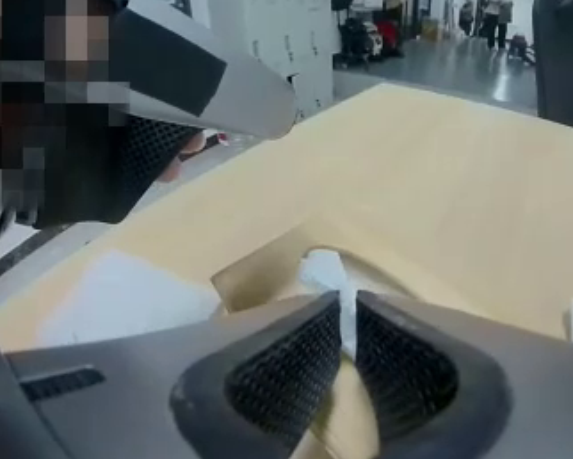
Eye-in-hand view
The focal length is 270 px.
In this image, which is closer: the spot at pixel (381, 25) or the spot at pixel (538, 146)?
The spot at pixel (538, 146)
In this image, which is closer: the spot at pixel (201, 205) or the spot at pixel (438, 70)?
The spot at pixel (201, 205)
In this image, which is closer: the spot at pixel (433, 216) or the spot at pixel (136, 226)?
The spot at pixel (433, 216)
